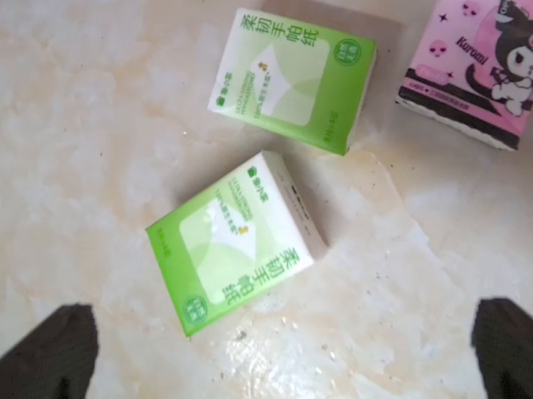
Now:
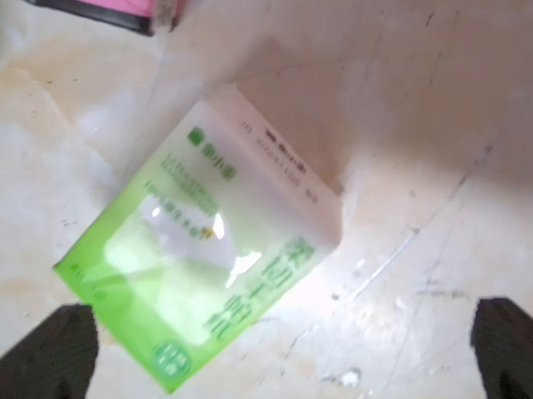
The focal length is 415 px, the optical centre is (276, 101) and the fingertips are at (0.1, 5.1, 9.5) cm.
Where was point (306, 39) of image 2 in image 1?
out of view
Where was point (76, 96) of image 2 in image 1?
[410, 179]
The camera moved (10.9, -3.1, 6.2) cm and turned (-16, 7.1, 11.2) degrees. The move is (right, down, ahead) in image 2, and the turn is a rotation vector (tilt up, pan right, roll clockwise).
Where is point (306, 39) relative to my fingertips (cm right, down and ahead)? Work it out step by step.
Match in image 1: out of view, so can't triangulate
Depth ≈ 12.8 cm
Right of the camera = (x - centre x) × depth / focal length = (306 - 276) × 12.8 / 415 = 0.9 cm
Down from the camera = (y - centre y) × depth / focal length = (39 - 101) × 12.8 / 415 = -1.9 cm
Offset = (right, down, depth) - fingertips = (0.9, -1.9, 12.8) - (0.1, 5.1, 9.5) = (0.8, -7.0, 3.3) cm
Would the fingertips close on that exact spot? no
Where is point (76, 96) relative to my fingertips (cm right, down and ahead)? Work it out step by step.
Match in image 1: (410, 179)
Lens distortion: small
With the camera's turn undone = (410, 179) rotated by (16, -7.1, -11.2) degrees = (356, 40)
Disparity in x = 356 - 76 = 280 px
Pixels from centre = 356 - 276 = 80 px
Depth = (focal length × move right - pixels from centre × move ahead) / disparity = (415 × 10.9 - 80 × 6.2) / 280 = (4523.5 - 496) / 280 = 4027.5 / 280 = 14.4 cm
Right of the camera = (x - centre x) × depth / focal length = (76 - 276) × 14.4 / 415 = -6.9 cm
Down from the camera = (y - centre y) × depth / focal length = (96 - 101) × 14.4 / 415 = -0.2 cm
Offset = (right, down, depth) - fingertips = (-6.9, -0.2, 14.4) - (0.1, 5.1, 9.5) = (-7.0, -5.3, 4.9) cm
Would the fingertips close on that exact spot? no
